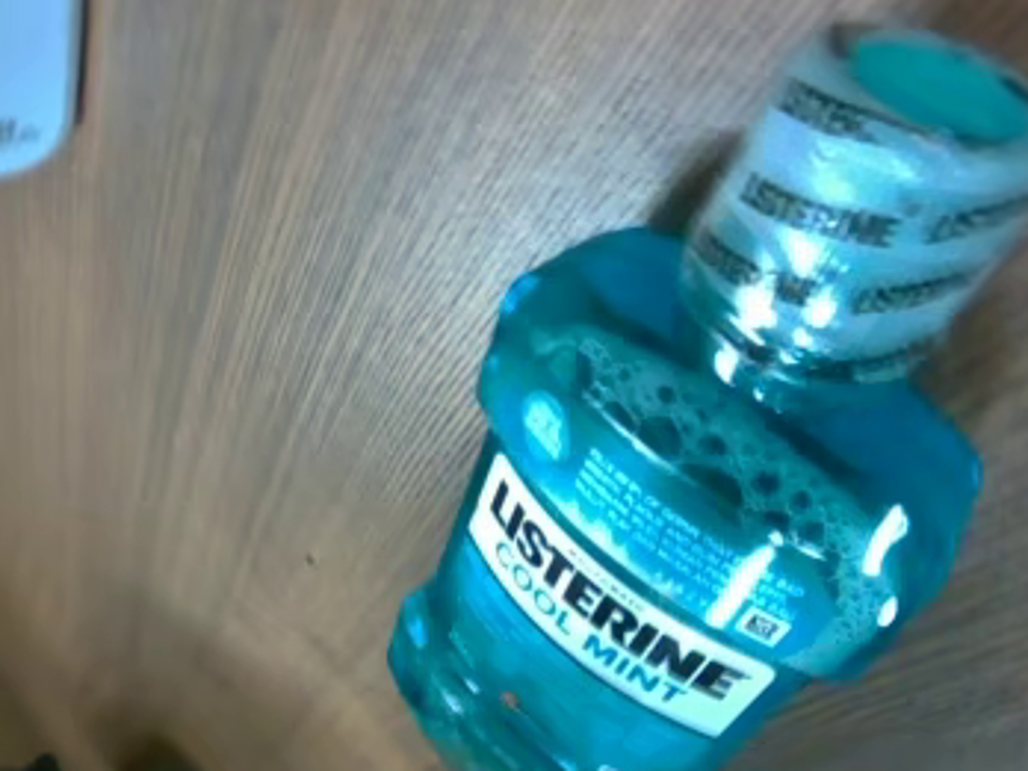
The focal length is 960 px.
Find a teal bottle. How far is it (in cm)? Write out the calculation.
Pixel: (725, 485)
Edge pixels: (579, 247), (908, 618)
Size in pixels = √((908 - 579)² + (618 - 247)²) = 496 px
Real size ≈ 6.8 cm
Distance from the camera = focal length × real size / size in pixels = 960 × 6.8 / 496 = 13.2 cm
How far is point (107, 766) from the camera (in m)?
0.710
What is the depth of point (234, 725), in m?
0.445
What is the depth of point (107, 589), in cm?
48.7
